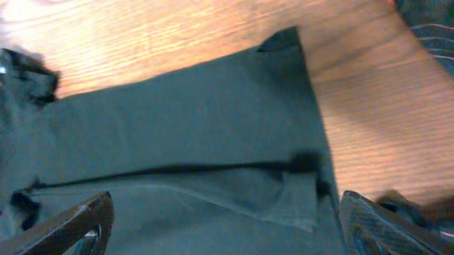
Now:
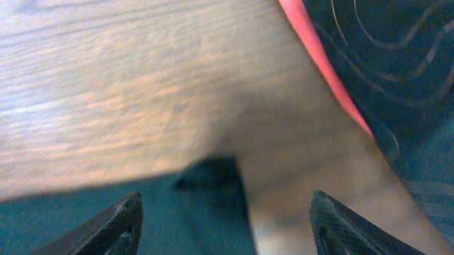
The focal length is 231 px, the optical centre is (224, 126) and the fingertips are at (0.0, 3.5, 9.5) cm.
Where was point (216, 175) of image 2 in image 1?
[284, 42]
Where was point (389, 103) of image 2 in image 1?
out of view
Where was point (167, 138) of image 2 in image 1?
[249, 26]
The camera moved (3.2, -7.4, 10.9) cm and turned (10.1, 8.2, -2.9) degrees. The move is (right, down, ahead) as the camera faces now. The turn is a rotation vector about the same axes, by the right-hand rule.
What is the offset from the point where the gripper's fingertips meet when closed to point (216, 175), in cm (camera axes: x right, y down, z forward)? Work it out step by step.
Same point in image 1: (284, 42)
Lens distortion: small
With the camera's turn undone = (284, 42) rotated by (-10.1, -8.2, 2.9) degrees = (251, 89)
Disparity in y = 89 - 175 = -86 px
Pixels from centre = 89 - 126 = -37 px
Depth = (focal length * move down - pixels from centre * move ahead) / disparity = (231 * (-7.4) - (-37) * 10.9) / (-86) = (-1709.4 - (-403.3)) / (-86) = -1306.1 / (-86) = 15.2 cm
Right of the camera = (x - centre x) * depth / focal length = (216 - 224) * 15.2 / 231 = -0.5 cm
Down from the camera = (y - centre y) * depth / focal length = (175 - 126) * 15.2 / 231 = 3.2 cm
Offset = (right, down, depth) - fingertips = (-0.5, 3.2, 15.2) - (0.0, 3.5, 9.5) = (-0.5, -0.3, 5.7) cm
Between the fingers? no
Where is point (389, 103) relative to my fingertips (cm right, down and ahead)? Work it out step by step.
Same point in image 1: out of view, so can't triangulate
Depth ≈ 13.8 cm
Right of the camera = (x - centre x) * depth / focal length = (389 - 224) * 13.8 / 231 = 9.9 cm
Down from the camera = (y - centre y) * depth / focal length = (103 - 126) * 13.8 / 231 = -1.4 cm
Offset = (right, down, depth) - fingertips = (9.9, -1.4, 13.8) - (0.0, 3.5, 9.5) = (9.9, -4.9, 4.3) cm
Between the fingers? no
